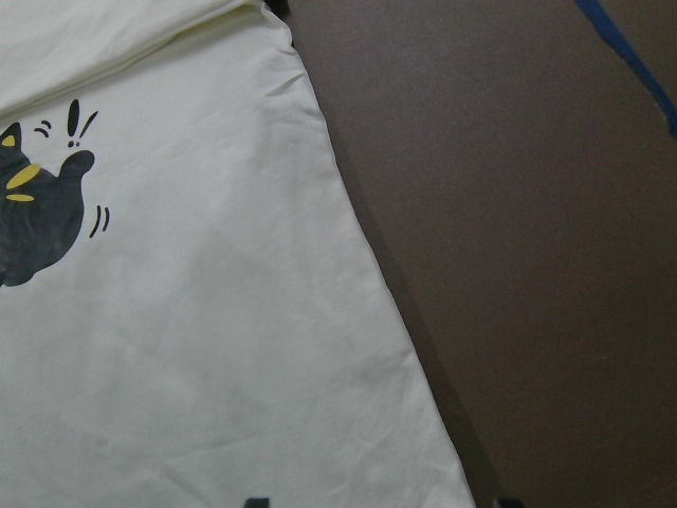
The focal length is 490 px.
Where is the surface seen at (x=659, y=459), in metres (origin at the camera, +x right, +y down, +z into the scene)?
(0.144, 0.094, 0.220)

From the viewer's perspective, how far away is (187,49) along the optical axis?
0.33 m

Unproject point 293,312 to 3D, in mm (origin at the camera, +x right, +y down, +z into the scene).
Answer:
(-26, 33, 271)

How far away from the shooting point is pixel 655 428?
22.3 centimetres

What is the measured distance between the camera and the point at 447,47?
285mm

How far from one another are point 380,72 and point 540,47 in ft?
0.29

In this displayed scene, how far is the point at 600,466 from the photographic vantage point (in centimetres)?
22.4

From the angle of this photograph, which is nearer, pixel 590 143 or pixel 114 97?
pixel 590 143

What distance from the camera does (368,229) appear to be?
0.27 metres

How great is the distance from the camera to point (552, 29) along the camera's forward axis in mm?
272

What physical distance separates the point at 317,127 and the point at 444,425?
18.0 cm

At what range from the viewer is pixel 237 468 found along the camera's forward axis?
0.26m

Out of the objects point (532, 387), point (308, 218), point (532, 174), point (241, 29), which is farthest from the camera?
point (241, 29)

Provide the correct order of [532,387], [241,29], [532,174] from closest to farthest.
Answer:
[532,387] < [532,174] < [241,29]

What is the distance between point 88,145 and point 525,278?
288 mm

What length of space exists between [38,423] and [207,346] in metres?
0.12

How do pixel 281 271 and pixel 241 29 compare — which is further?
pixel 241 29

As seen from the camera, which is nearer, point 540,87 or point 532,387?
point 532,387

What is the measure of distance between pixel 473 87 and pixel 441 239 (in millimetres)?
90

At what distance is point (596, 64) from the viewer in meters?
0.26

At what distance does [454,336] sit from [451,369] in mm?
17

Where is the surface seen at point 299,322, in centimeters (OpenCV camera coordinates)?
(-2.2, 3.8, 26.9)

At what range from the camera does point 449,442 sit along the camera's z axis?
0.777 ft
